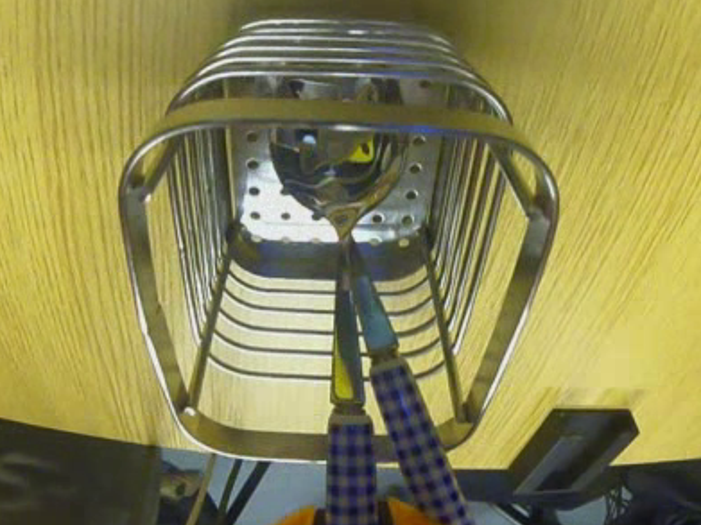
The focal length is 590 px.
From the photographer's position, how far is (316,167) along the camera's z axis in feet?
0.571

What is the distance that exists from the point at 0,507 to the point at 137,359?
25.6cm

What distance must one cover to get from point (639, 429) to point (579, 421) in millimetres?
63

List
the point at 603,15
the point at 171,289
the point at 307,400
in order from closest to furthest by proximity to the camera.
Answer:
the point at 603,15
the point at 171,289
the point at 307,400

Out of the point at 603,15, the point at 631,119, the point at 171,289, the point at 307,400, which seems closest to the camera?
the point at 603,15

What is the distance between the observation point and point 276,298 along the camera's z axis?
257mm

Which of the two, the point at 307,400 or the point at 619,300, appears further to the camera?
the point at 307,400

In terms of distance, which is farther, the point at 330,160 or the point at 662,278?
the point at 662,278

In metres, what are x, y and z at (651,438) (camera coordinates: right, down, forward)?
(0.212, 0.140, 0.359)

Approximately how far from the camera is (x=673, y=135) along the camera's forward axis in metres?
0.203

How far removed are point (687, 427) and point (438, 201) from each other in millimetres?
299

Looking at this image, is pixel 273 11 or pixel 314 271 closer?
pixel 273 11

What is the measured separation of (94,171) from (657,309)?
0.269 metres

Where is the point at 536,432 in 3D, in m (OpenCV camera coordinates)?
(0.116, 0.121, 0.339)

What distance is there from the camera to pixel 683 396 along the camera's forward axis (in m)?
0.325

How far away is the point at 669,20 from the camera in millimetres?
171

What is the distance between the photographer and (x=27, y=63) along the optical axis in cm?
17.8

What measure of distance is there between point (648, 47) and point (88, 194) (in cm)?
22.1

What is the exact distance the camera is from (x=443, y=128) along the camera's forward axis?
10.8 centimetres

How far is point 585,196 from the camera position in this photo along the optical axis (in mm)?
224

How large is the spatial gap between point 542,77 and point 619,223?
0.278ft

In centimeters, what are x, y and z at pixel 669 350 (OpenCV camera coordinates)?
(17.9, 5.5, 29.2)

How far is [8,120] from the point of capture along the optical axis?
0.193 meters
